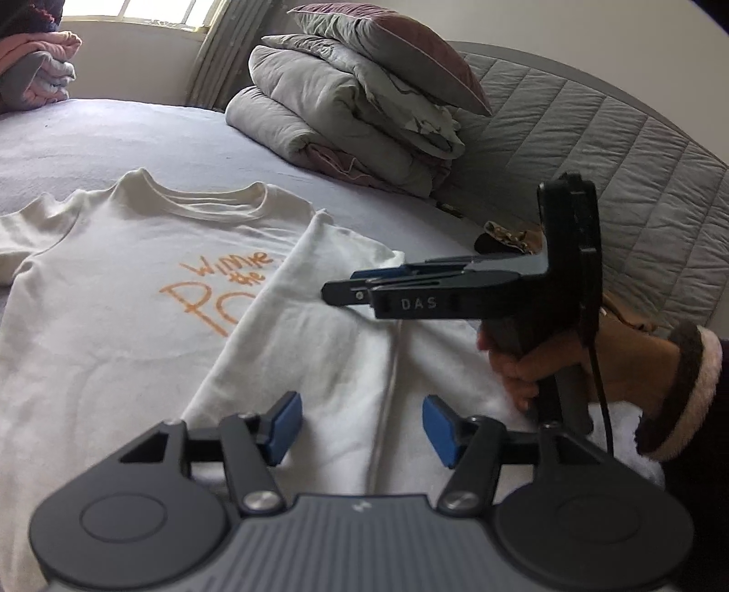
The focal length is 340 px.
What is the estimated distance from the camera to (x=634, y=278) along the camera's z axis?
0.61 metres

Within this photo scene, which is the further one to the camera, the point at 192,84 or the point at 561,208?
the point at 192,84

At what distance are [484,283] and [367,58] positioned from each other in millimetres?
715

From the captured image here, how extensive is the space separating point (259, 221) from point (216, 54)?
2178 mm

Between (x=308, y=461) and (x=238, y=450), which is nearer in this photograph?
(x=238, y=450)

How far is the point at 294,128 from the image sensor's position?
65.9cm

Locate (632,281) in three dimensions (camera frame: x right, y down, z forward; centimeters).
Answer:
(63.8, -9.2, 61.3)

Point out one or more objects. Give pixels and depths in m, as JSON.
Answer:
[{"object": "bed", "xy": [137, 137], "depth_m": 0.471}, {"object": "white T-shirt", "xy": [113, 319], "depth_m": 0.146}, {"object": "quilted headboard", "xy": [592, 160], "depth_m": 0.676}]

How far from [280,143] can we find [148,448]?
734mm

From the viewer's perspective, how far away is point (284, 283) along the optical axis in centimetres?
23.6

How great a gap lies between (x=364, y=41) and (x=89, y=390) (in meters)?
0.76

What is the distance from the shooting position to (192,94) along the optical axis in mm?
1644

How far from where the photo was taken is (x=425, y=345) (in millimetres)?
254

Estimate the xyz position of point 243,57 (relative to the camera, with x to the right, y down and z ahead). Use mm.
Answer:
(-789, -1755, 1658)

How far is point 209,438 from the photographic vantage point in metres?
0.09

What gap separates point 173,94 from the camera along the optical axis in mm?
1620

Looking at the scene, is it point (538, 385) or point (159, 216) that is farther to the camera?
point (159, 216)

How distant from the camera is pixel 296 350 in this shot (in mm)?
190
